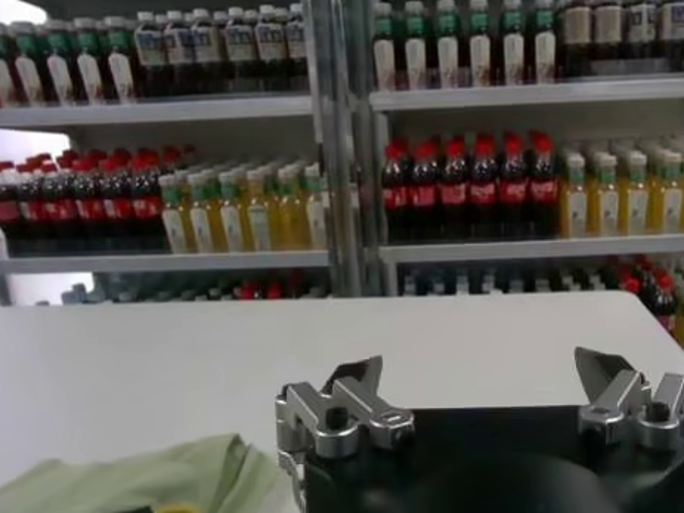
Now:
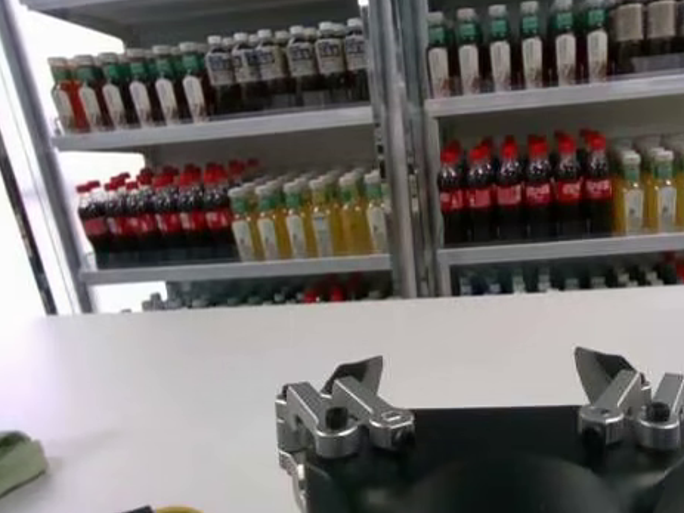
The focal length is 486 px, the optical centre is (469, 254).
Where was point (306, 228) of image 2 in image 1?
[242, 220]
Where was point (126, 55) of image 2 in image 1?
[44, 26]
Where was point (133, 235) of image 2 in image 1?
[50, 222]
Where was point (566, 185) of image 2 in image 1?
[511, 186]
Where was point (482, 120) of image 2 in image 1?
[428, 116]
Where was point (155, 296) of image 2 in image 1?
[79, 288]
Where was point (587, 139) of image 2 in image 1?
[534, 141]
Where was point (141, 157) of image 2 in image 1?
[65, 138]
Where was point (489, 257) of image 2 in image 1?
[434, 256]
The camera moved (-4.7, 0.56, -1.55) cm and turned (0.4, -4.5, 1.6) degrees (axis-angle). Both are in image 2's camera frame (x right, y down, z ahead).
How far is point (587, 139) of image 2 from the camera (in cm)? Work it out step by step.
Match in image 1: (534, 141)
Lens distortion: small
With the camera's turn undone = (534, 141) rotated by (-0.4, 4.5, -1.6) degrees = (570, 141)
Shift in x = 570 - 587 = -17 px
Pixels from centre = 570 - 469 = 101 px
Depth = (focal length * move right - pixels from centre * move ahead) / shift = (486 * (-4.7) - 101 * (-1.55)) / (-17) = (-2284.2 - (-156.55)) / (-17) = -2127.65 / (-17) = 125.2 cm
